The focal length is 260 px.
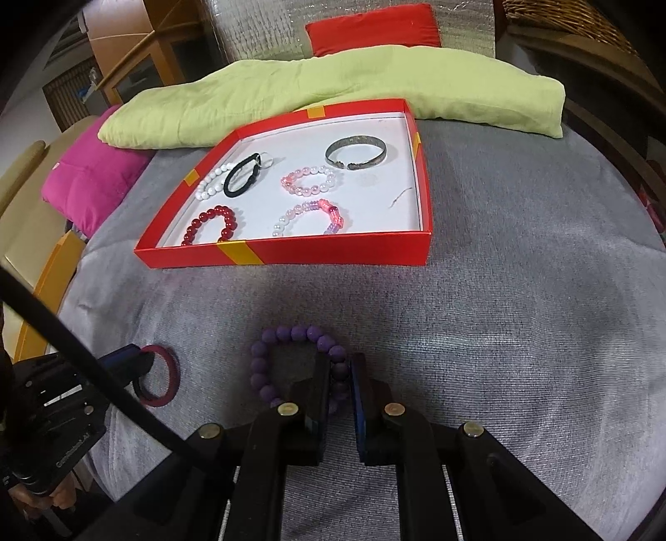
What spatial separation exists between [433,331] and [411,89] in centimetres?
31.5

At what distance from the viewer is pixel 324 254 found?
0.158 meters

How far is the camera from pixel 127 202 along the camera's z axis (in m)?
0.351

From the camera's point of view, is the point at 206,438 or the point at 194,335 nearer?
the point at 206,438

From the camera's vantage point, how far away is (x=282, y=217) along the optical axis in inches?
7.57

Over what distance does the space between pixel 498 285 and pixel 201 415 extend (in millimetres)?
201

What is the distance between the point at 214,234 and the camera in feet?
0.676

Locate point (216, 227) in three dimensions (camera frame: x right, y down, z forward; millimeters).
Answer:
(-112, -61, 211)

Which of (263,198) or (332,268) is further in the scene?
(263,198)

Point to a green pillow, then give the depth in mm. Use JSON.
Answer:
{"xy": [333, 83], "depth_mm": 274}

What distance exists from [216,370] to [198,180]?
0.832 feet

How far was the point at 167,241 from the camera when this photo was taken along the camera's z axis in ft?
0.734

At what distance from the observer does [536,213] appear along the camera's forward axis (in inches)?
6.47

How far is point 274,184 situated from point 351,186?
0.262 ft

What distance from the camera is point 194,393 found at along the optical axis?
13.7 cm

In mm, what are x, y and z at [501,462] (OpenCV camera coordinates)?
(46, 48, 49)

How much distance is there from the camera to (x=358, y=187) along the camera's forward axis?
20.2cm

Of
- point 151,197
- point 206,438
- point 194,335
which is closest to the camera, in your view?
point 206,438

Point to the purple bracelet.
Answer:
[287,362]
